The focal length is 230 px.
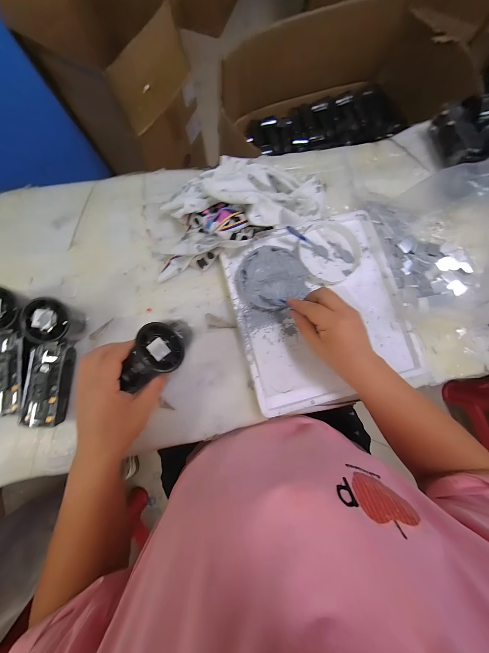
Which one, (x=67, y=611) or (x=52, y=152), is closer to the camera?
(x=67, y=611)

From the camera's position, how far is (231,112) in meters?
0.743

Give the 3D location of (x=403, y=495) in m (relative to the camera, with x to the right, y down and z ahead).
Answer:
(0.149, 0.158, 0.213)

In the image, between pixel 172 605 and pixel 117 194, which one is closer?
pixel 172 605

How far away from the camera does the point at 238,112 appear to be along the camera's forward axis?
0.758 meters

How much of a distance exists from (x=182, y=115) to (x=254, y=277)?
2.877ft

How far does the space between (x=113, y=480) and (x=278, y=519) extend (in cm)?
17.9

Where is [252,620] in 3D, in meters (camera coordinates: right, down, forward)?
(0.005, 0.193, 0.150)

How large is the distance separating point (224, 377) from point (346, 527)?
8.61 inches

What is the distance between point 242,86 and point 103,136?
1.608 ft

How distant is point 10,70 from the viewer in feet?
1.853

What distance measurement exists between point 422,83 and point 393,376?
0.918m

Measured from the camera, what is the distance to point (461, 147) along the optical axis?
1.192ft

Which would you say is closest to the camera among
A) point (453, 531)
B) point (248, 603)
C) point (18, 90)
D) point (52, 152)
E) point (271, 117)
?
point (248, 603)

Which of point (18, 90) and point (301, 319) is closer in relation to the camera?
point (301, 319)

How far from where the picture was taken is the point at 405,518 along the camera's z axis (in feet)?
0.593

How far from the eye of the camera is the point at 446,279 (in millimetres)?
367

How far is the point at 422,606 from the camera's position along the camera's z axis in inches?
5.48

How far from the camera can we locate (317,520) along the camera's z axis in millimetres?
184

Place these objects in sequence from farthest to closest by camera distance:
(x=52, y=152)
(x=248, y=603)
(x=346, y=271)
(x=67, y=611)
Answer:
(x=52, y=152) → (x=346, y=271) → (x=67, y=611) → (x=248, y=603)

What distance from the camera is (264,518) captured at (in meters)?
0.192

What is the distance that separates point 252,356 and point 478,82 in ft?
2.940

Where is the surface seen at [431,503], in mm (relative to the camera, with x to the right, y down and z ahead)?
(169, 160, 205)
